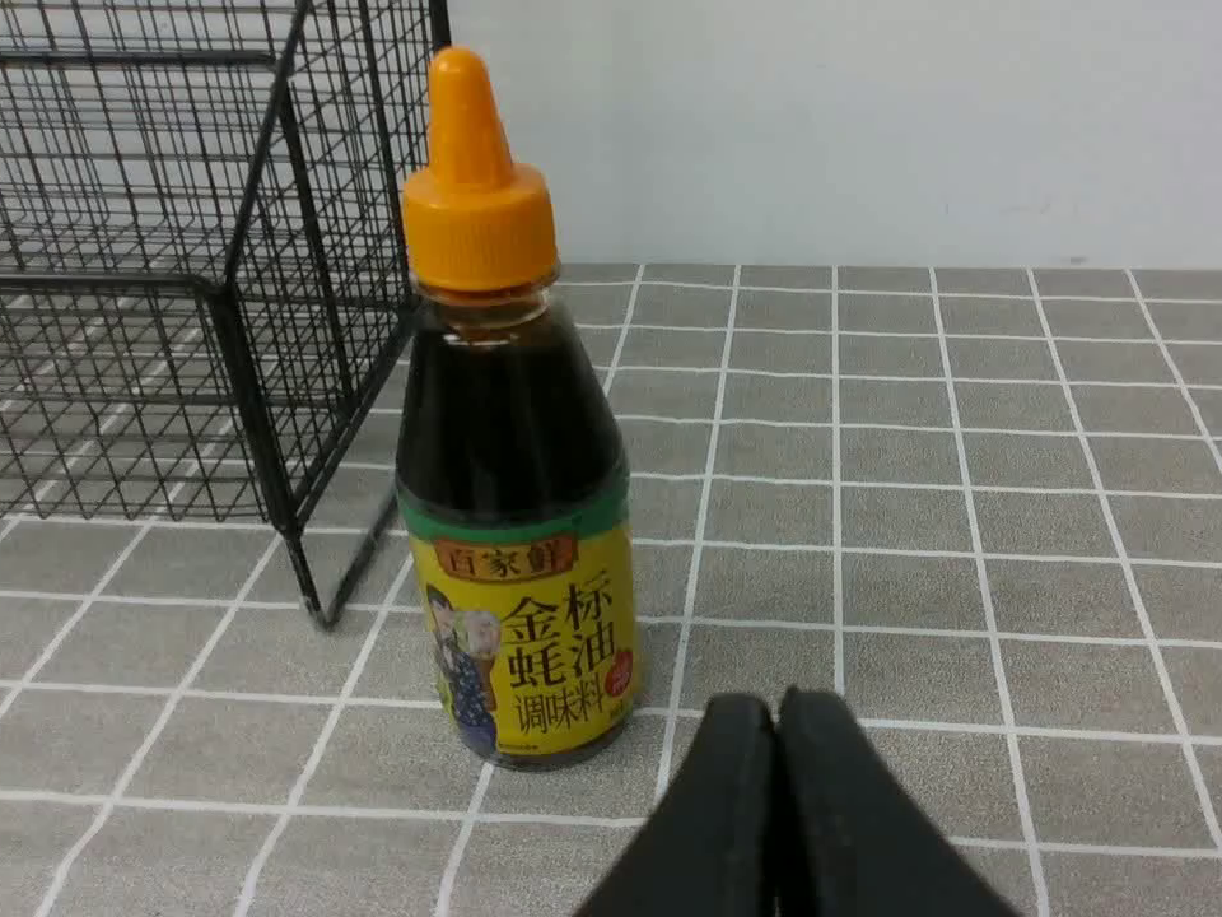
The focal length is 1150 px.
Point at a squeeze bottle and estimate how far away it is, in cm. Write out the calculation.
Pixel: (517, 484)
Endpoints: (402, 412), (606, 400)
Apparent size = sqrt((606 - 402)**2 + (412 - 400)**2) = 204 px
Actual size ~ 4.7 cm
Depth = focal length * actual size / apparent size = 1150 * 4.7 / 204 = 26.5 cm
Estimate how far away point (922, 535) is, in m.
0.407
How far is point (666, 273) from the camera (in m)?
0.590
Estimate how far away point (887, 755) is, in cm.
32.2
